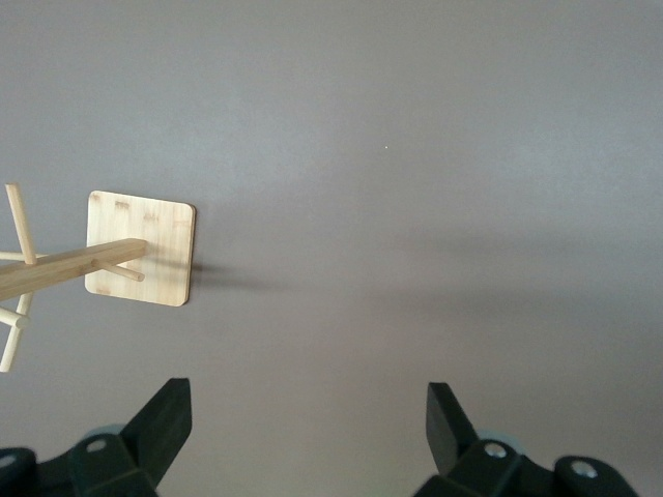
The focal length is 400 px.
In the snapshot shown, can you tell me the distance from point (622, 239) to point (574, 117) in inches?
7.63

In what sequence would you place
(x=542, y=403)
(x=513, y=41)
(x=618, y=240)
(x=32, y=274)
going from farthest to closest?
(x=542, y=403) > (x=618, y=240) > (x=513, y=41) > (x=32, y=274)

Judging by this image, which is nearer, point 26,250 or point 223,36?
point 26,250

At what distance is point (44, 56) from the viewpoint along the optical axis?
0.582m

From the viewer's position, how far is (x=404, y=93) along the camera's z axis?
22.42 inches

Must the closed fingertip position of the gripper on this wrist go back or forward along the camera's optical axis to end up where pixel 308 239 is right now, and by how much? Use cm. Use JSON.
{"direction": "forward", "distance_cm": 44.3}

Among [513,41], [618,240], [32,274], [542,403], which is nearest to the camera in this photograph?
[32,274]

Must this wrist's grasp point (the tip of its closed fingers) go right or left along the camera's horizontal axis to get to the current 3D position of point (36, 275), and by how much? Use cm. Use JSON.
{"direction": "left", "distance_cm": 28.2}

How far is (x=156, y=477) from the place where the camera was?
0.124 metres

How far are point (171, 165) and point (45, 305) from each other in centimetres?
31.4

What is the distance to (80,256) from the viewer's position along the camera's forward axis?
46.0 cm

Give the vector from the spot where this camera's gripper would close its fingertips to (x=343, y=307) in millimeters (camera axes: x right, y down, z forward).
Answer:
(24, 21, 457)

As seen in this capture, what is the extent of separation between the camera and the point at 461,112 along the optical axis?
0.570m

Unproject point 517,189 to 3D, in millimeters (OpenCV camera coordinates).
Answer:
(267, -92, 584)

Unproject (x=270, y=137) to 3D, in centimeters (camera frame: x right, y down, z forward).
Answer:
(-9.3, -16.9, 58.6)

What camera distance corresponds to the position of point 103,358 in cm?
65.1

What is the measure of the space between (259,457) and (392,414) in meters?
0.234

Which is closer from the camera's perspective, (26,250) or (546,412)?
(26,250)

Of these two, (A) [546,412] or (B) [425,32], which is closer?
(B) [425,32]

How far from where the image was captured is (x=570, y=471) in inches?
3.86

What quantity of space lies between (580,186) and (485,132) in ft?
0.530

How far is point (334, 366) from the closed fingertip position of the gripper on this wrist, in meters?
0.486

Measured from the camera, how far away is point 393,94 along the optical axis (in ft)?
1.871

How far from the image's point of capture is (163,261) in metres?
0.612

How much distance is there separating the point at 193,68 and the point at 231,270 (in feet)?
0.985

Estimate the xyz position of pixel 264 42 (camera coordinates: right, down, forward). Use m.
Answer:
(-0.099, -0.298, 0.566)

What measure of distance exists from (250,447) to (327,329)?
245 millimetres
